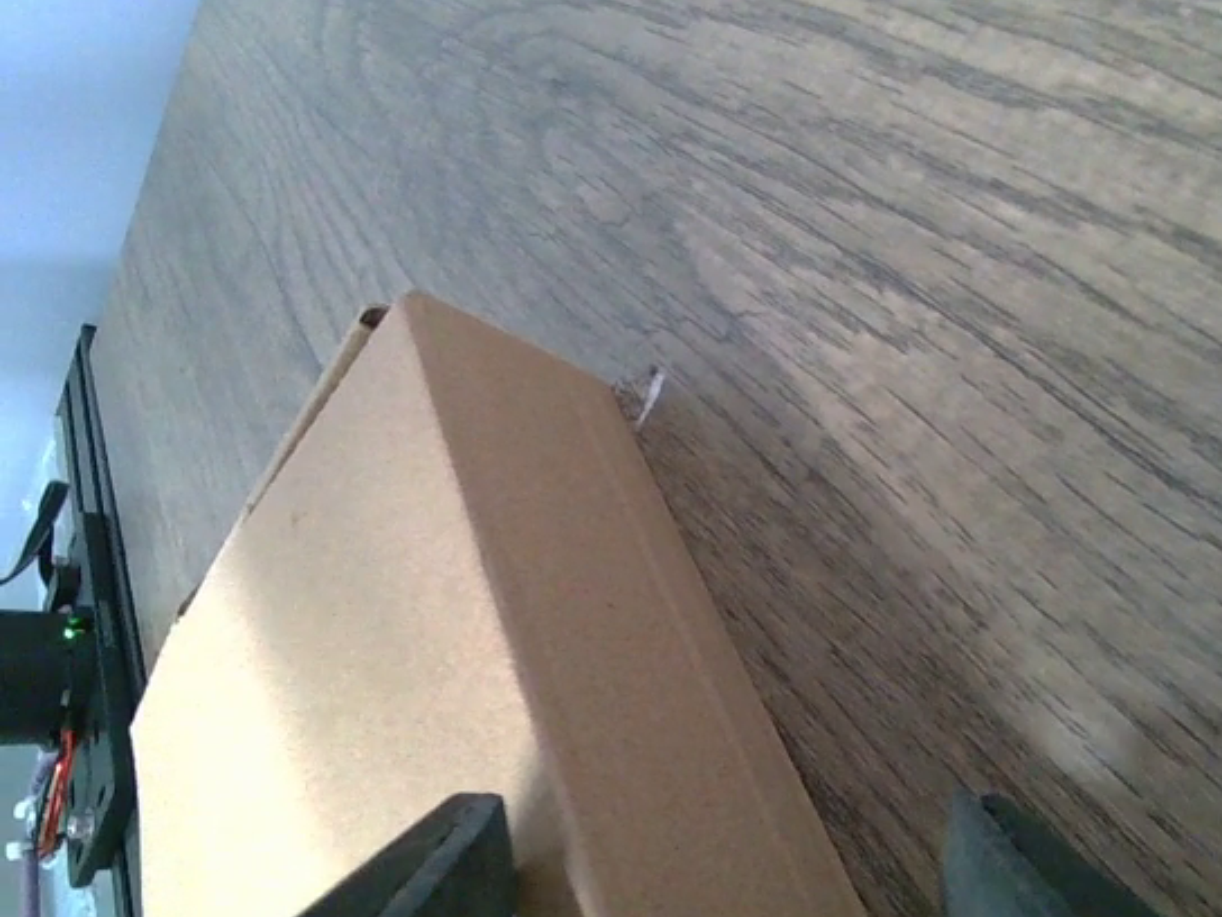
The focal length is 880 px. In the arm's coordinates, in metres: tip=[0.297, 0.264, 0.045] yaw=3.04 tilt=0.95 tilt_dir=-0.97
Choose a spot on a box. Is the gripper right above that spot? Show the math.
Box: pixel (452, 596)
Spot straight below the gripper: (899, 822)
Gap right in the picture ≈ -0.033 m
Gap up in the picture ≈ 0.029 m
Picture right, in the arm's axes = (cos(yaw), sin(yaw)) = (cos(3.04), sin(3.04)) = (-0.995, 0.101)
Picture up, in the arm's axes = (-sin(yaw), cos(yaw)) = (-0.101, -0.995)
Move = gap right × picture right + gap up × picture up = -0.033 × (-0.995, 0.101) + 0.029 × (-0.101, -0.995) = (0.030, -0.032) m
Target = tip + move = (0.297, 0.264) + (0.030, -0.032) = (0.327, 0.232) m
Distance to move = √(0.030² + (-0.032)²) = 0.044 m
Lined up (within 0.02 m)? 0.044 ≥ 0.02, so no
